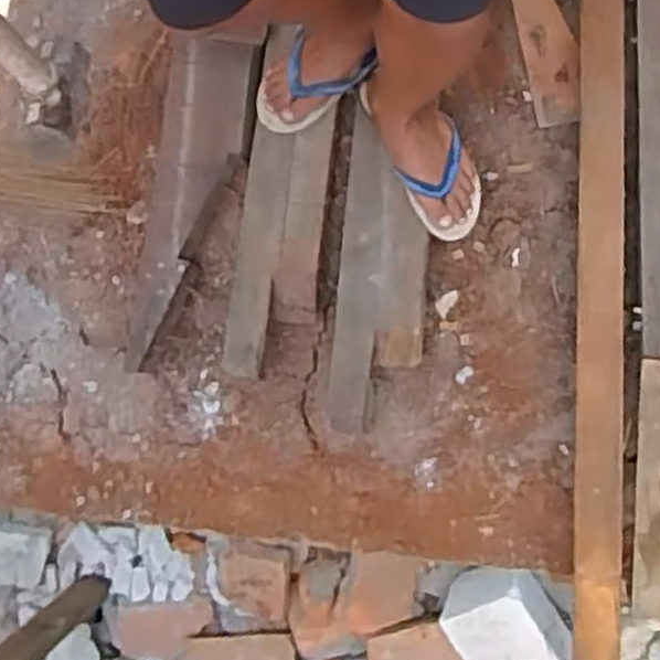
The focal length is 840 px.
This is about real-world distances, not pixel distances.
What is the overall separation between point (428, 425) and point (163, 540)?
0.584 metres

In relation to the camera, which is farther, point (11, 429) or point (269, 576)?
point (269, 576)

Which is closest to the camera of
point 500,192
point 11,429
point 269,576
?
point 500,192

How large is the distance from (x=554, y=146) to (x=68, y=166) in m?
0.752

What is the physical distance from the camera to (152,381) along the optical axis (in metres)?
1.349

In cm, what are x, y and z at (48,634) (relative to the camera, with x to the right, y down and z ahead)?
(-40.7, 43.6, 141.8)

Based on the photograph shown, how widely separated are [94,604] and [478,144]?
1015mm

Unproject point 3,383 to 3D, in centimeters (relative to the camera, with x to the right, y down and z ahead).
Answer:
(-49.1, 6.8, 140.2)

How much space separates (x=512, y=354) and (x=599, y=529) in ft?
0.915

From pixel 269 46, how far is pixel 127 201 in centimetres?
31.8

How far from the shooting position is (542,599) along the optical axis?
144.9 cm

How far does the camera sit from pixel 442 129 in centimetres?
114.1

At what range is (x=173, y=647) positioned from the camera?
5.346 feet

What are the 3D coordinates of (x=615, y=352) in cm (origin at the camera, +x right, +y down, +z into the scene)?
(37.7, 2.7, 108.4)

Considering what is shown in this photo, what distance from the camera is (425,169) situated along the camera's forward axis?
1.114 m

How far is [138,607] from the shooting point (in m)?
1.633

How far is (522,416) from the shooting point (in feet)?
4.143

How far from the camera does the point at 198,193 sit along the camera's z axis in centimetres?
120.1

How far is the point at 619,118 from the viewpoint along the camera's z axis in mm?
1105

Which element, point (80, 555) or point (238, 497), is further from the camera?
point (80, 555)

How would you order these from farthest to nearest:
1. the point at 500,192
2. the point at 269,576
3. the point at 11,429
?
1. the point at 269,576
2. the point at 11,429
3. the point at 500,192

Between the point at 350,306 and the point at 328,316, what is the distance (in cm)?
10.6
